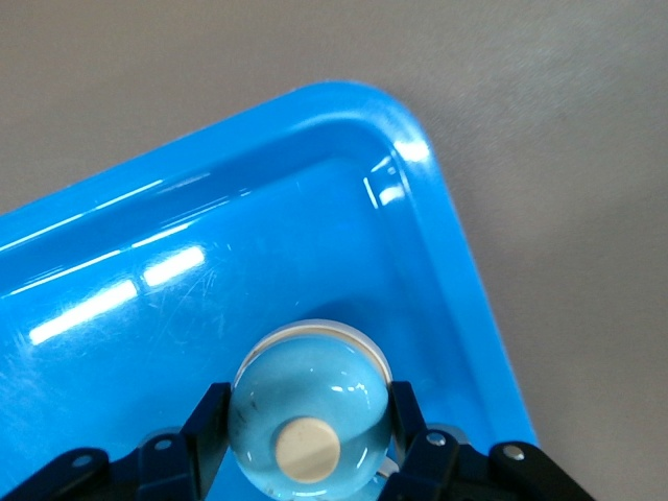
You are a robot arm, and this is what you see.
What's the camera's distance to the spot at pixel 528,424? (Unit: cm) 15.3 centimetres
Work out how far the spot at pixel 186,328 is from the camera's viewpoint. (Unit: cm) 18.6 centimetres
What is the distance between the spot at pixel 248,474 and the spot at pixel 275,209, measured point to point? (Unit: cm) 10.2 centimetres
